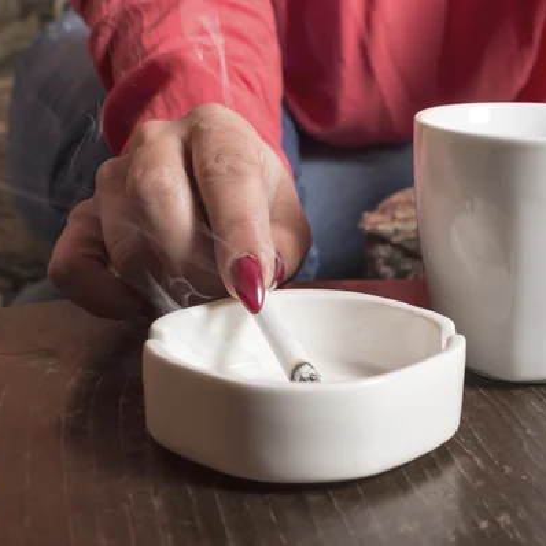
Operator: Which is closer to the camera if you compare the white mug at (541, 229) and the ceramic ashtray at (305, 419)?
Robot: the ceramic ashtray
